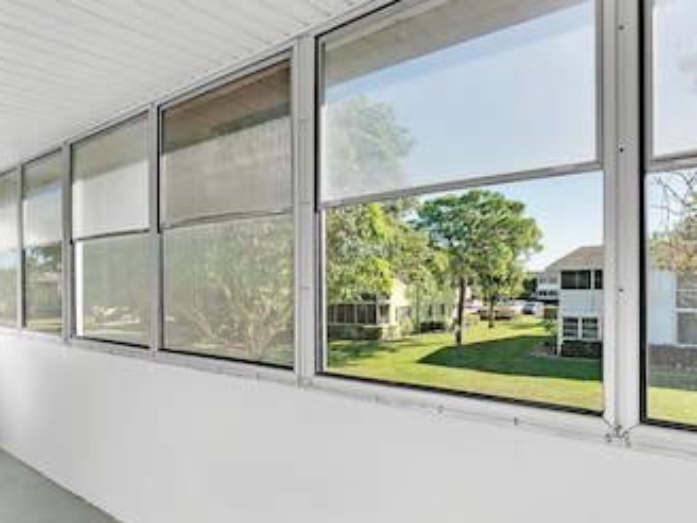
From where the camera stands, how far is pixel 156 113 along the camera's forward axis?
11.2ft

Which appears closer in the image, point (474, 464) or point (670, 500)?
point (670, 500)

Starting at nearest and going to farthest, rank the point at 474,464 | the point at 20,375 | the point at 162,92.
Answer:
the point at 474,464, the point at 162,92, the point at 20,375

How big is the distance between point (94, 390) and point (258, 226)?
1.87 metres

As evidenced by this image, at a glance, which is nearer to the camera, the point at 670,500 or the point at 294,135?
the point at 670,500

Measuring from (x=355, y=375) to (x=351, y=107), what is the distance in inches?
43.8

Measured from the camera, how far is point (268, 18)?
2.37 metres

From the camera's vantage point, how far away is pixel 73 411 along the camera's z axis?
4.06 metres

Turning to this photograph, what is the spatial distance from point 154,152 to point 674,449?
9.84 feet

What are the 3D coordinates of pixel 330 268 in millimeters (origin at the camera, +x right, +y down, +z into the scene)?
(-71, 30, 2519)

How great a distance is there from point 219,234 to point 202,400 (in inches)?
33.6

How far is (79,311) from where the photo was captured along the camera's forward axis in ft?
13.7

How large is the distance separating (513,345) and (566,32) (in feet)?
3.40

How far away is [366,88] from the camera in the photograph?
231 cm

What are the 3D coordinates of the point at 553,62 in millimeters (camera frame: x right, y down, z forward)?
(653, -629, 1747)

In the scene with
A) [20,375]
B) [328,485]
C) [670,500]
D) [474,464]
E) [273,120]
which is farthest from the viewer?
[20,375]

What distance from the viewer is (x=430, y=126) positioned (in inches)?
81.9

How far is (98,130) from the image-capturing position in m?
3.94

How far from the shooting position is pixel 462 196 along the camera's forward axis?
2.10 m

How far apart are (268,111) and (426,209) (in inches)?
39.2

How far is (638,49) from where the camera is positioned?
1522mm

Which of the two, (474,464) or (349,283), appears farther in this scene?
(349,283)

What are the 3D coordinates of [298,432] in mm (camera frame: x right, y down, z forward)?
(-203, 723, 2437)
